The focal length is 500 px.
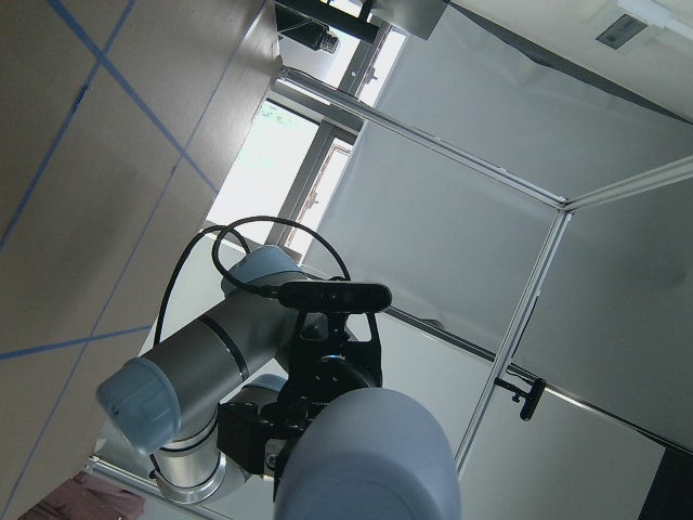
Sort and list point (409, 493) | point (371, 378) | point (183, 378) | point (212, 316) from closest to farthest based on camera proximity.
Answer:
point (409, 493)
point (371, 378)
point (183, 378)
point (212, 316)

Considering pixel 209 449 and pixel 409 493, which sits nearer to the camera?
pixel 409 493

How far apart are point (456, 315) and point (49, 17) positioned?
8.423 ft

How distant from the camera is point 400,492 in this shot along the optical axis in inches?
7.78

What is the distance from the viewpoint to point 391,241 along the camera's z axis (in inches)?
110.40

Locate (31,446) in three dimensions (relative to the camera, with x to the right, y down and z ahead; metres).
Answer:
(-0.569, 0.334, 0.905)

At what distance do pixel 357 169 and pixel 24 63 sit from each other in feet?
7.789

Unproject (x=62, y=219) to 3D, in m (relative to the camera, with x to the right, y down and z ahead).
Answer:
(-0.375, -0.056, 0.663)

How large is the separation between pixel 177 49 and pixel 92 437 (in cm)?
97.2

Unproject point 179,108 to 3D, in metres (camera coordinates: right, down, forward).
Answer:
(-0.288, -0.264, 0.865)

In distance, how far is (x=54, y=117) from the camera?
553 millimetres

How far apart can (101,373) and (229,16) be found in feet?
2.558

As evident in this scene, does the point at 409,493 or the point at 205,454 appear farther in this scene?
the point at 205,454

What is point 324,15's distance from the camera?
110.1cm

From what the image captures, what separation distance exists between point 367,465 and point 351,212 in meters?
2.611

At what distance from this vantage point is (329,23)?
1.112 m

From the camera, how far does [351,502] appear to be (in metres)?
0.198

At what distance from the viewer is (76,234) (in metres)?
0.719

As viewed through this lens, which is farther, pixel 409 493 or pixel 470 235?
pixel 470 235

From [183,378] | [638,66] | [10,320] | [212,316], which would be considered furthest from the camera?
[638,66]

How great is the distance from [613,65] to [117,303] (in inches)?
115.55

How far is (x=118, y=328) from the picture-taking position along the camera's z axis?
107.5 cm

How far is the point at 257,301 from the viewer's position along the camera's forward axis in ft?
1.673
